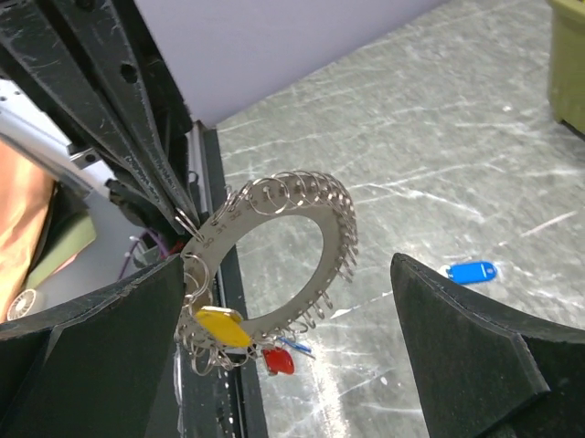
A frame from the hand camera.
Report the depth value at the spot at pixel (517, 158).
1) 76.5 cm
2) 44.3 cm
2
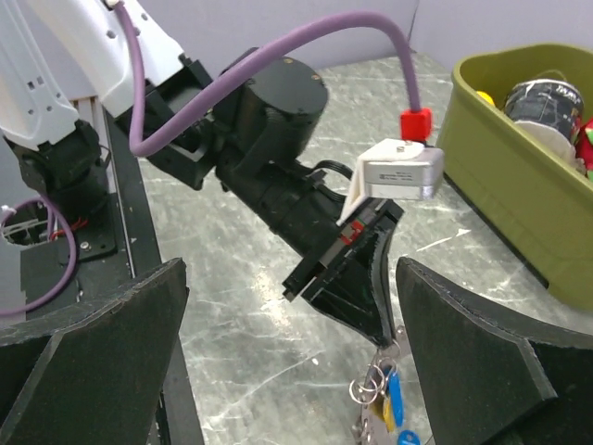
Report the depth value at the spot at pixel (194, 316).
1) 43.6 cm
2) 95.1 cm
1
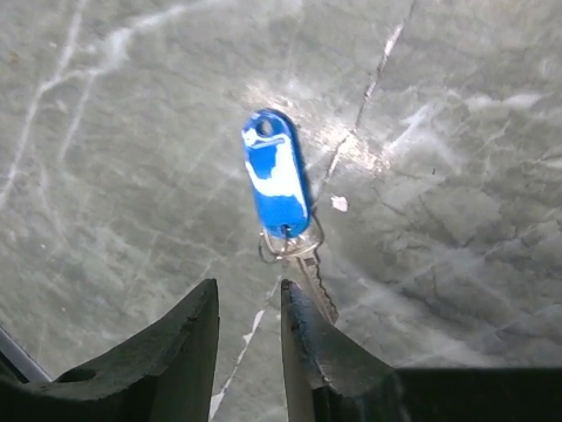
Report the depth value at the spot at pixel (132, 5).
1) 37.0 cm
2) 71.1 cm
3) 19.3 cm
3
